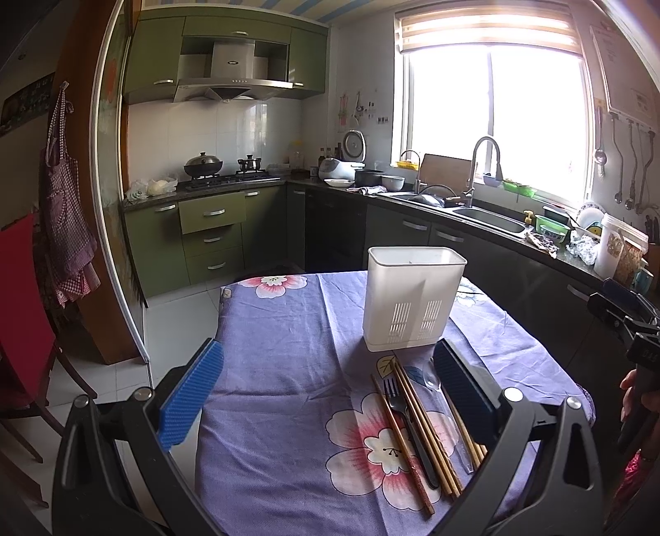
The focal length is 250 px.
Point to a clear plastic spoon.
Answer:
(433,384)

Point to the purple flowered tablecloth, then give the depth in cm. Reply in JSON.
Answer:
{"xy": [281, 371], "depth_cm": 35.2}

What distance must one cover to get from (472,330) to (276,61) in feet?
8.400

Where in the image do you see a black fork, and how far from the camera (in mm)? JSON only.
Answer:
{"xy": [398, 404], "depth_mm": 298}

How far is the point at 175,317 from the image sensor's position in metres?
1.557

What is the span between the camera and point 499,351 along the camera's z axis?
1.232 feet

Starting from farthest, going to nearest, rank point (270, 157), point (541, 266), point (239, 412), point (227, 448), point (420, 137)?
point (270, 157) → point (420, 137) → point (541, 266) → point (239, 412) → point (227, 448)

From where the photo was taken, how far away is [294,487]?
19.3cm

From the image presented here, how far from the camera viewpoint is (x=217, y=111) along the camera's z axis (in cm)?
180.3

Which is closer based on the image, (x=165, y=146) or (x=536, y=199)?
(x=536, y=199)

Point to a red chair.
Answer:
(25, 330)

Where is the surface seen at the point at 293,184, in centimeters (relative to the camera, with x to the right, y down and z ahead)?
(-26.0, -66.0, 184.9)

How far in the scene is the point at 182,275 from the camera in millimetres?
1711

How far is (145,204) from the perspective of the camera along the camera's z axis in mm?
1337

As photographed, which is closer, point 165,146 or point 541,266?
point 541,266

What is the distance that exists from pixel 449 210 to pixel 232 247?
5.074 ft

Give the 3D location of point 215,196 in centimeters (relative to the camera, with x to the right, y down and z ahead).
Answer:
(-76.6, -50.7, 156.7)

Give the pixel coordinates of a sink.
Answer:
(491, 219)

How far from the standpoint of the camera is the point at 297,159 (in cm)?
242.8

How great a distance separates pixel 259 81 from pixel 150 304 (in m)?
1.941

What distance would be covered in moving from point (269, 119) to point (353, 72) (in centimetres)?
94.3

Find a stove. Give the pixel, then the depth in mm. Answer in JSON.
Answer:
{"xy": [223, 177], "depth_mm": 1939}

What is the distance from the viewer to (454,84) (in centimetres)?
124.9
